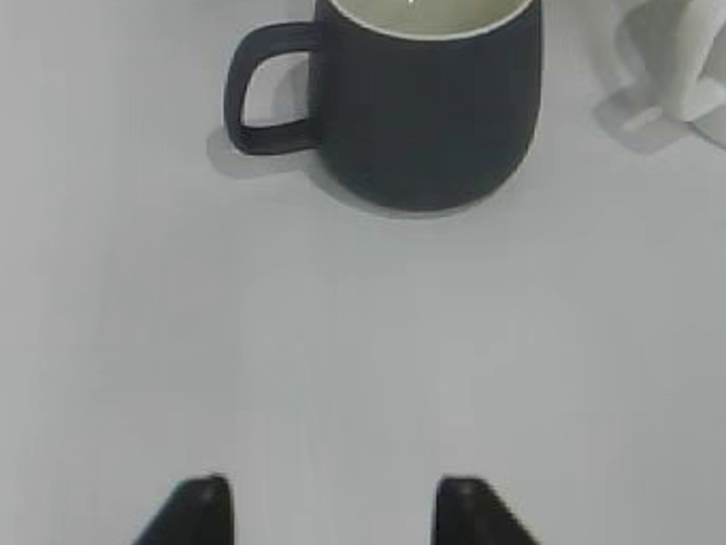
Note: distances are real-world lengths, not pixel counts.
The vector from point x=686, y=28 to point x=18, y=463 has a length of 27.8 cm.
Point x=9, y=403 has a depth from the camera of 34.3 cm.
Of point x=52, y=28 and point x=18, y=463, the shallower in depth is point x=18, y=463.
